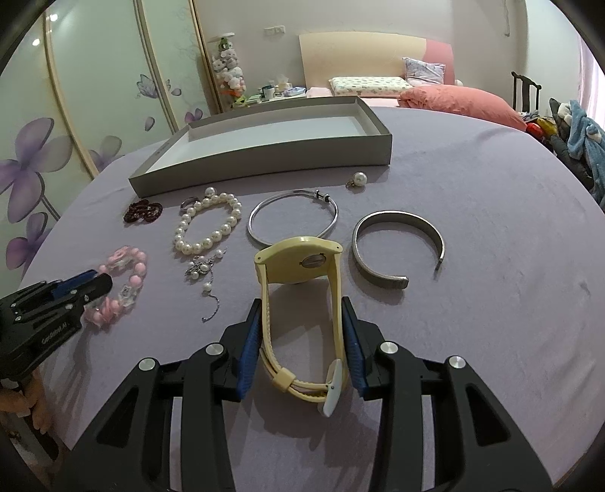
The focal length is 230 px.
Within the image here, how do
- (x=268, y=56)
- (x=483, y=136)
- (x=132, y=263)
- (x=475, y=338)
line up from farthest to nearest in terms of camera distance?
(x=268, y=56) > (x=483, y=136) > (x=132, y=263) > (x=475, y=338)

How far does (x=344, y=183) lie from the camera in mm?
215

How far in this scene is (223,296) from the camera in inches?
5.82

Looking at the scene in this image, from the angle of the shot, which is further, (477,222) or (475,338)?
(477,222)

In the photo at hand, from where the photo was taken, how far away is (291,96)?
1690mm

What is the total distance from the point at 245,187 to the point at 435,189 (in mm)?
193

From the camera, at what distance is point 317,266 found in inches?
5.03

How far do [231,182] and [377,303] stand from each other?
7.83 inches

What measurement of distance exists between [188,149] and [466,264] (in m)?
0.427

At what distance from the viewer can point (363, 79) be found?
1567mm

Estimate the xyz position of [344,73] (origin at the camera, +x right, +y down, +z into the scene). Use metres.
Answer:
(0.384, -1.552, 1.663)

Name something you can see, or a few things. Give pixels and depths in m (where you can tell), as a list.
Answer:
- pearl bracelet [208, 223]
- pearl pendant [358, 179]: 0.205 m
- open silver cuff [397, 250]: 0.153 m
- pink bracelet [129, 273]
- pearl earring [204, 269]: 0.162 m
- thin silver bangle [293, 216]

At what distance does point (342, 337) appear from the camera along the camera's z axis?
10.0cm

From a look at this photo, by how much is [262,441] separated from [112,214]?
1.152ft

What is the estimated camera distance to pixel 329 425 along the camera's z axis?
87 mm

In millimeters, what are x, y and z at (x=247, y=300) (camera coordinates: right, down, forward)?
(-35, 35, 143)

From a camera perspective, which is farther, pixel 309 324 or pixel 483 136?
pixel 483 136

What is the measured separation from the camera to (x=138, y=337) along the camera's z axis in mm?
130
